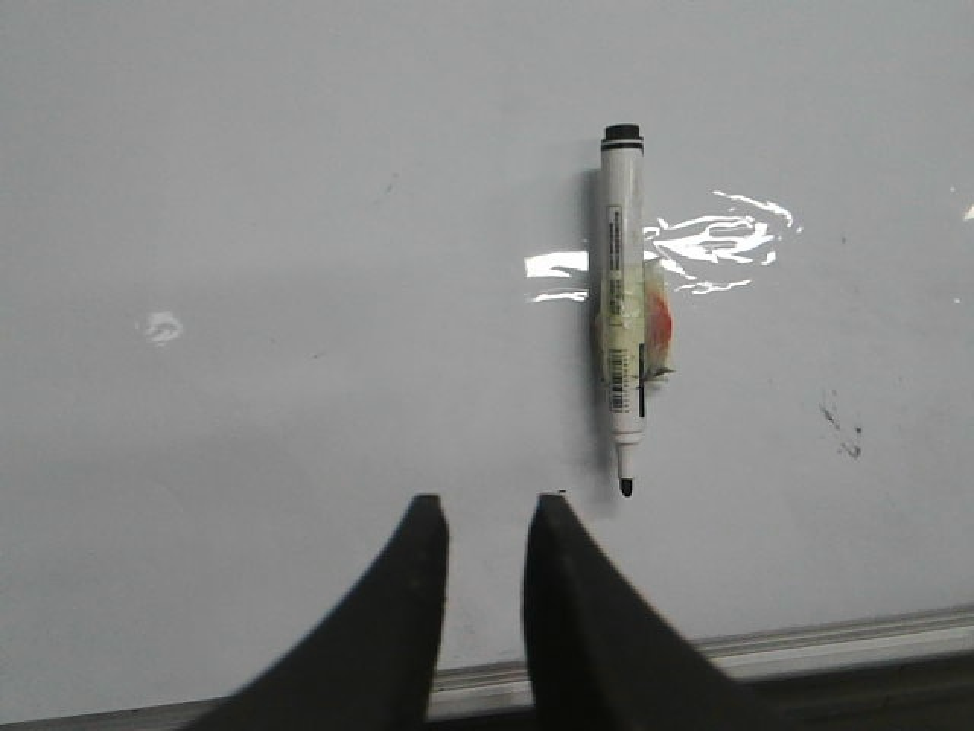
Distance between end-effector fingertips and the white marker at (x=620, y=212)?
178 millimeters
